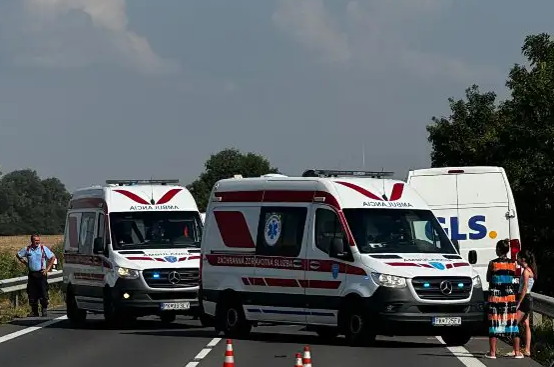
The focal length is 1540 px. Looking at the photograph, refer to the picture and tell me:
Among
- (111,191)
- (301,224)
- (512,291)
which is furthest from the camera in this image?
(111,191)

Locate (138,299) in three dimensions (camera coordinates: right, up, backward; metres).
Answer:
(-2.47, -2.06, -27.29)

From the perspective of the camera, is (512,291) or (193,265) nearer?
(512,291)

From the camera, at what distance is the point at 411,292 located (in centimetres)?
2249

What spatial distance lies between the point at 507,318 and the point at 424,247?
373 centimetres

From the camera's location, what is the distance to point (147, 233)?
92.8ft

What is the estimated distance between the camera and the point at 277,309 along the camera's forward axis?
79.2ft

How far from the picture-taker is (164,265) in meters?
27.6

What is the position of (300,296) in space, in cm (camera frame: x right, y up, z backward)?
(37, -175, -2375)

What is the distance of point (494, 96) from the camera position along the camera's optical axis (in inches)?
3091

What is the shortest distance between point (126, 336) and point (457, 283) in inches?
238

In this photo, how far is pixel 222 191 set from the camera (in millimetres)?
25604

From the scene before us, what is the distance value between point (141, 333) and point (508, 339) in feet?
25.3

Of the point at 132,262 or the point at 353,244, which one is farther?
the point at 132,262

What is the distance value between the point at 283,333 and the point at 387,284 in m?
4.58

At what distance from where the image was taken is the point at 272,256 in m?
24.4

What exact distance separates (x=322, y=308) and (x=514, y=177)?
34.0m

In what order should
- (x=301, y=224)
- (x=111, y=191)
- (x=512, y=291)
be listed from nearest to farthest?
(x=512, y=291)
(x=301, y=224)
(x=111, y=191)

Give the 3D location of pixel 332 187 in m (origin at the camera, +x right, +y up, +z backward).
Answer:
(0.86, -0.06, -23.71)

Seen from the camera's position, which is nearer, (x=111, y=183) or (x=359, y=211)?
(x=359, y=211)

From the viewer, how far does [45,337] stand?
25.5 meters

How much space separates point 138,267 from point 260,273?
11.5 feet

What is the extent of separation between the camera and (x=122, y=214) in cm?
2806
